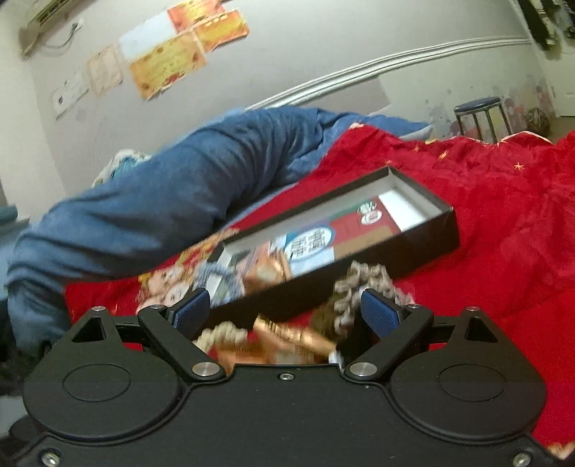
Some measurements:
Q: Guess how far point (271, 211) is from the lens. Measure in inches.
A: Roughly 25.3 inches.
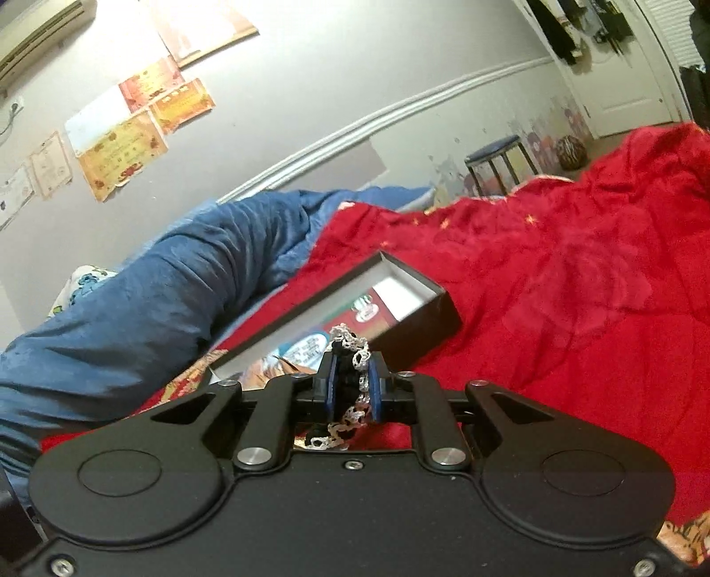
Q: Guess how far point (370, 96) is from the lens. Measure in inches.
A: Roughly 56.5 inches.
